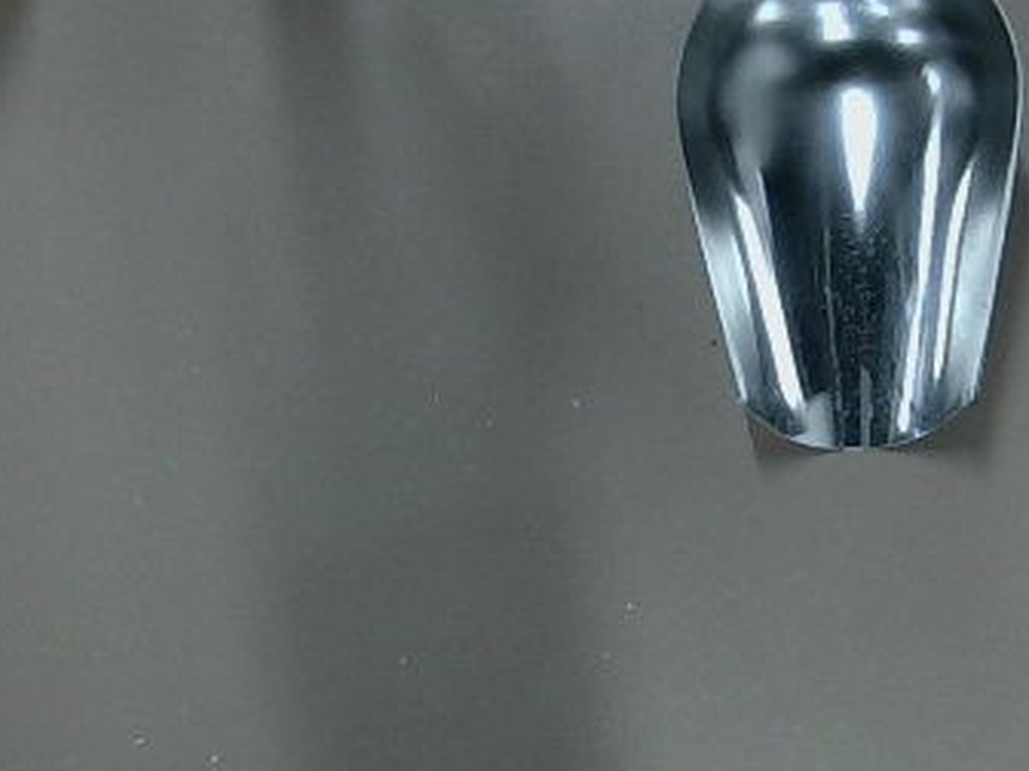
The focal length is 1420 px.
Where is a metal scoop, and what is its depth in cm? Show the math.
Location: (849, 93)
Opposite edges: (684, 61), (1015, 61)
Apparent size = 1015 - 684 = 331 px
Physical size ≈ 9.2 cm
Depth = focal length * physical size / apparent size = 1420 * 9.2 / 331 = 39.5 cm
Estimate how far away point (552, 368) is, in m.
0.434
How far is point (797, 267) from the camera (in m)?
0.403
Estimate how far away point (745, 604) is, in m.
0.421
